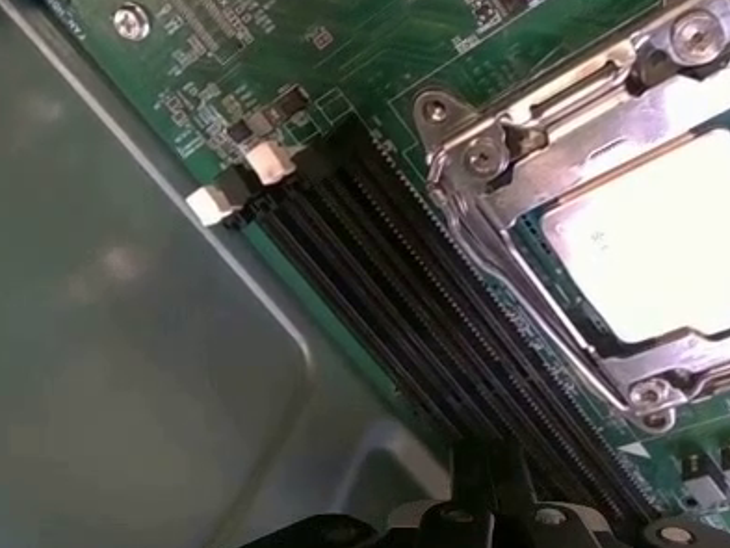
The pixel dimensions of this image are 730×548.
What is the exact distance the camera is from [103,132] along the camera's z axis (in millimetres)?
170

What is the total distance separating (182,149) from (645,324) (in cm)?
11.4

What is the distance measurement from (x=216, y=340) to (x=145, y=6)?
7.5 centimetres

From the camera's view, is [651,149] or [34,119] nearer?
[651,149]

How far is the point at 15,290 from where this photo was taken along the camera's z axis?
0.141 metres

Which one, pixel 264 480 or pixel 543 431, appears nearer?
pixel 264 480

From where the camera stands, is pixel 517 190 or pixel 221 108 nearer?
pixel 517 190

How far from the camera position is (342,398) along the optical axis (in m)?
0.195

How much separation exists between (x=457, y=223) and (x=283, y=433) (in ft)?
0.213

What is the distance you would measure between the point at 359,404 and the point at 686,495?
0.090 meters

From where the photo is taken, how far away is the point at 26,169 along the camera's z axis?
152mm

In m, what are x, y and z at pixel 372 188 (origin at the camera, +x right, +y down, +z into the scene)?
(0.002, -0.019, 0.162)

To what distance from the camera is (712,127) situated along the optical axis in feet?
0.415

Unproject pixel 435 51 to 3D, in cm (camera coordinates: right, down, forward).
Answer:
(1.4, -4.4, 14.3)

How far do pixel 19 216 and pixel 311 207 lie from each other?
2.33 inches

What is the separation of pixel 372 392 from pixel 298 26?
0.099 m

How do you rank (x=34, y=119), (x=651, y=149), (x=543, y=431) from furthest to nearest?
(x=543, y=431)
(x=34, y=119)
(x=651, y=149)

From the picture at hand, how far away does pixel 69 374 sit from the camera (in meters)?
0.143

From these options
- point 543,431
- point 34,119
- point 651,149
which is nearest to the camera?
point 651,149

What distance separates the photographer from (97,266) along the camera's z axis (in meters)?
0.156

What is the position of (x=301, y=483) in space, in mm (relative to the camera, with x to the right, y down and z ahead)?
(-15, 49, 174)

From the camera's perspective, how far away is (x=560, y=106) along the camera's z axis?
135 mm

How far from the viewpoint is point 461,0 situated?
0.136 meters
